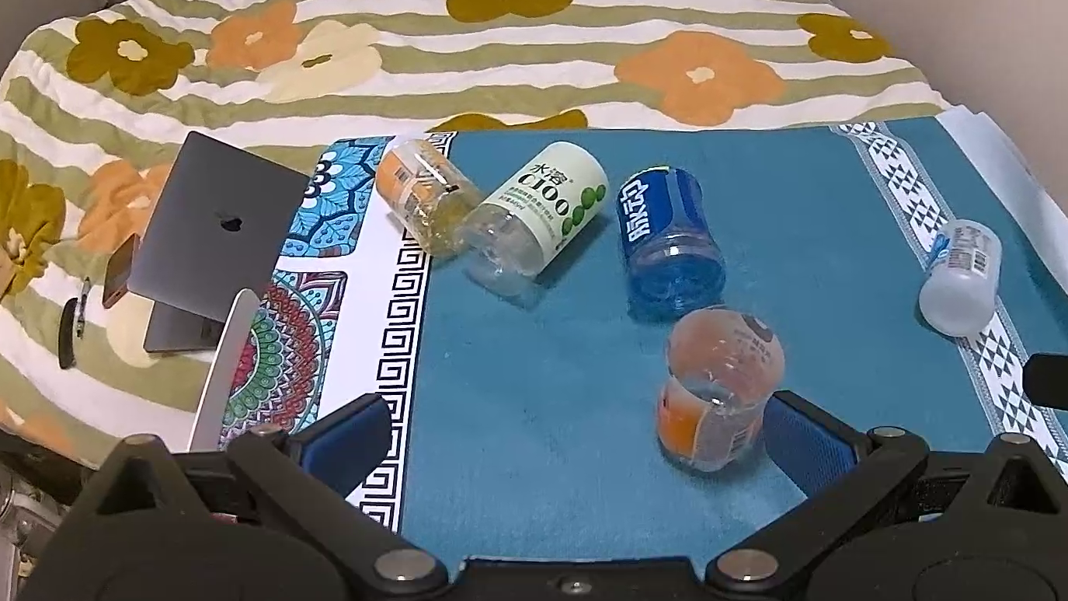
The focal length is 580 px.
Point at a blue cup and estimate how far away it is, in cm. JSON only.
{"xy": [671, 244], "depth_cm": 34.8}
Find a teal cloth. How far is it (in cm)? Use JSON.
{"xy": [551, 396], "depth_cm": 35.1}
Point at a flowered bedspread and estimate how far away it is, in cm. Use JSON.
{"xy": [512, 54], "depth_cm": 97.5}
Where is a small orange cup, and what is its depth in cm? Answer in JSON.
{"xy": [426, 193], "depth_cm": 39.0}
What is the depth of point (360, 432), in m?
0.122
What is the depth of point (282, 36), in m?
1.056
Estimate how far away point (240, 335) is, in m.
0.349
